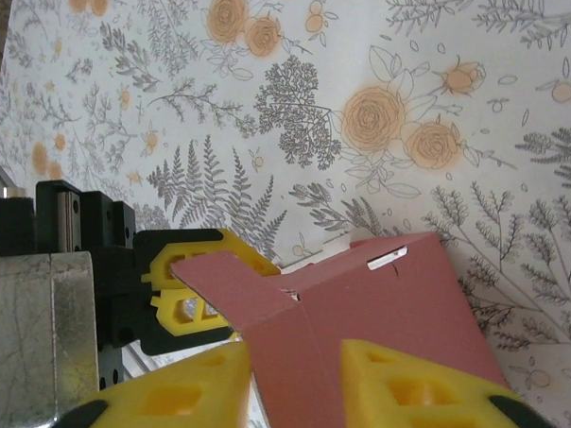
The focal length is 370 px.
Q: Could you estimate how far the point at (568, 160) is from the camera? Tell me briefly.
A: Depth: 7.0 in.
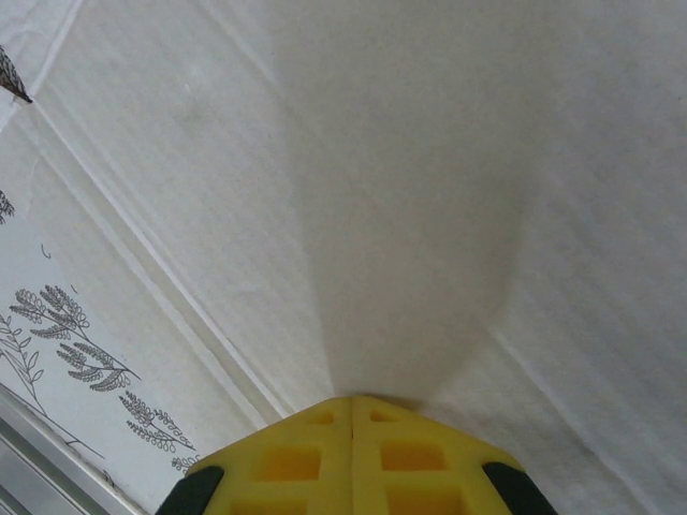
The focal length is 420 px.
Q: Could you estimate how far the point at (503, 394) is from the camera? Tell me briefly.
A: Depth: 3.2 in.
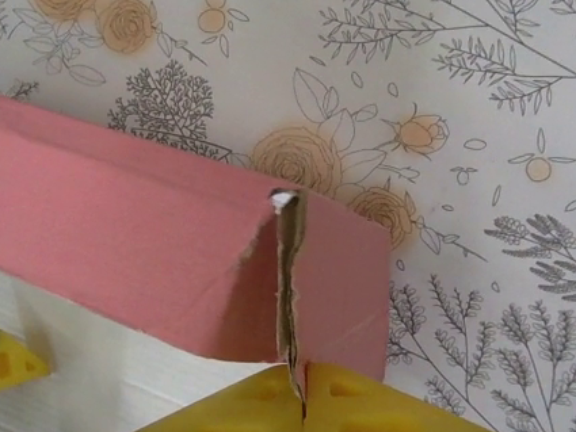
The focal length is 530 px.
Q: Could you estimate how far the point at (462, 8) is from the camera? Tell me briefly.
A: Depth: 8.2 in.
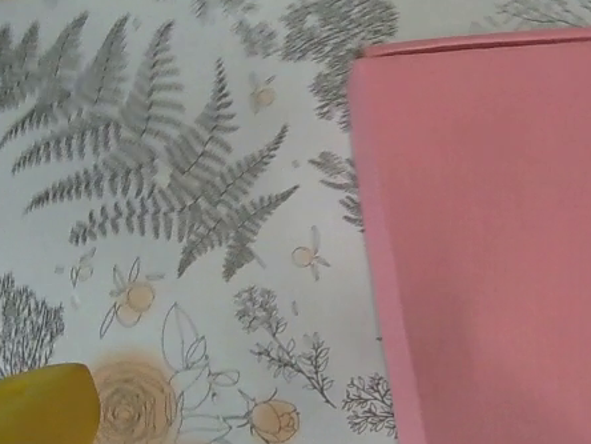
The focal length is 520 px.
Q: Could you estimate how far the point at (554, 170) is from the camera? Tell me briefly.
A: Depth: 8.1 in.
